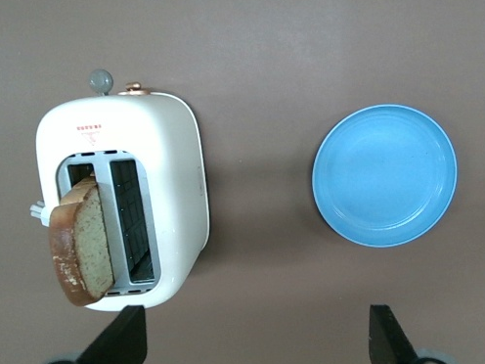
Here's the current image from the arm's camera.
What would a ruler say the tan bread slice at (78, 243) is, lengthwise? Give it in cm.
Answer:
Around 10.2 cm, longest side.
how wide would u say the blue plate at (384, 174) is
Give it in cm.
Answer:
Best guess: 19.6 cm.
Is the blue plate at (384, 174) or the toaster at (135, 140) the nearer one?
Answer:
The toaster is the nearer one.
